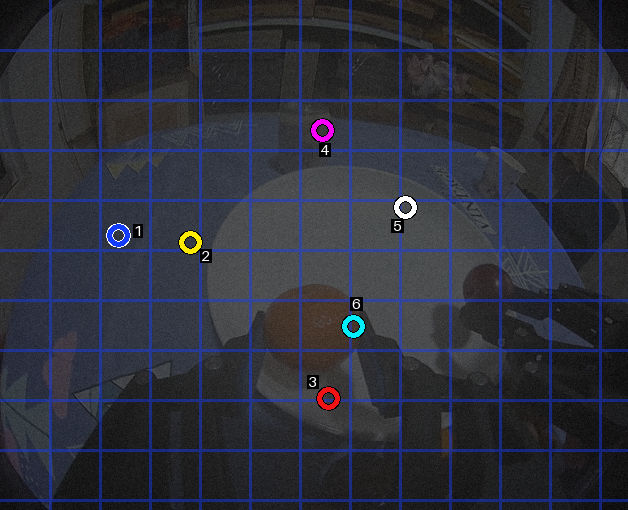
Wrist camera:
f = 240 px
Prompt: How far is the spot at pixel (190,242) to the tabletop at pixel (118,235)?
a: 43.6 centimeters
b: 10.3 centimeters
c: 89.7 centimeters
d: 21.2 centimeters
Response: b: 10.3 centimeters

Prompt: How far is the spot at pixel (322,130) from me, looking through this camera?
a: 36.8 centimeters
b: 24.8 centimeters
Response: b: 24.8 centimeters

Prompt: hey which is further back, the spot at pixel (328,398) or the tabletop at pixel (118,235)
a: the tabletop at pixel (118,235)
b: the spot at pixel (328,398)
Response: a: the tabletop at pixel (118,235)

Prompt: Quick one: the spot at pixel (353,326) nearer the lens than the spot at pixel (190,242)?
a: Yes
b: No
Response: a: Yes

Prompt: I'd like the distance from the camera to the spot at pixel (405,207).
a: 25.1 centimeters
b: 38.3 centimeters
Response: a: 25.1 centimeters

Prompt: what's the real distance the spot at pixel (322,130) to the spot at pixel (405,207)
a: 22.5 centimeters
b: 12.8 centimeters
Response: b: 12.8 centimeters

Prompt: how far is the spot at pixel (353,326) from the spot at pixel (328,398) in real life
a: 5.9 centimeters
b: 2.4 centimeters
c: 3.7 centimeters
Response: a: 5.9 centimeters

